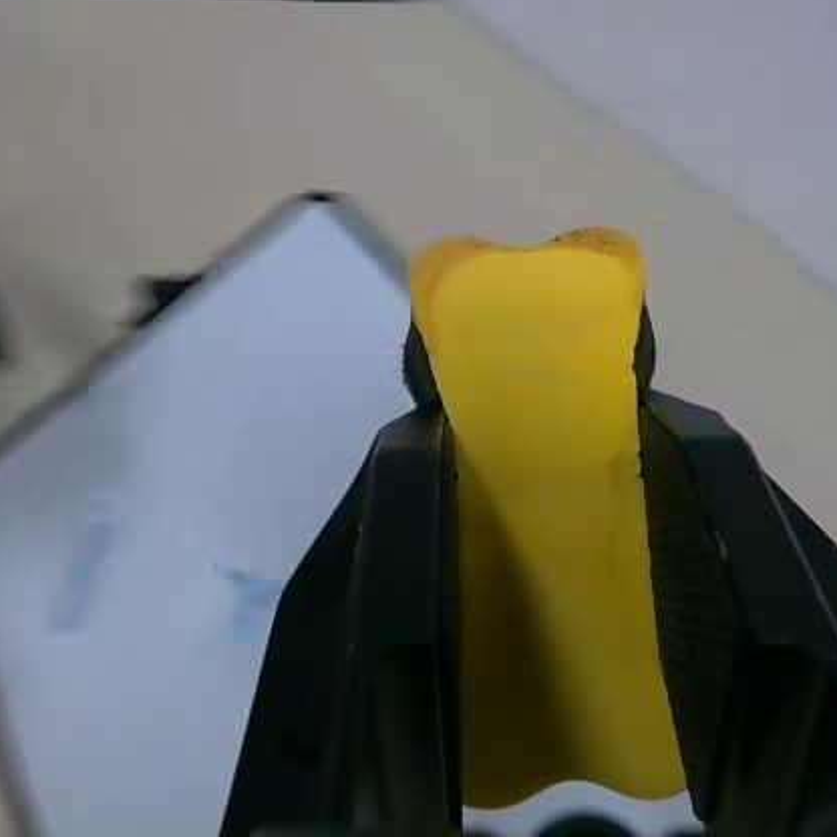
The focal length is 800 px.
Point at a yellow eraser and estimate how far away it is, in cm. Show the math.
Position in the image: (546, 516)
Endpoints: (525, 246), (568, 779)
Size in the image = √((568 − 525)² + (779 − 246)²) = 535 px
Physical size ≈ 5.9 cm
Distance = focal length × physical size / size in the image = 800 × 5.9 / 535 = 8.8 cm
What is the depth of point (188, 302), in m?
0.312
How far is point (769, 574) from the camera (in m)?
0.064
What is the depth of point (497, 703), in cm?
8.3
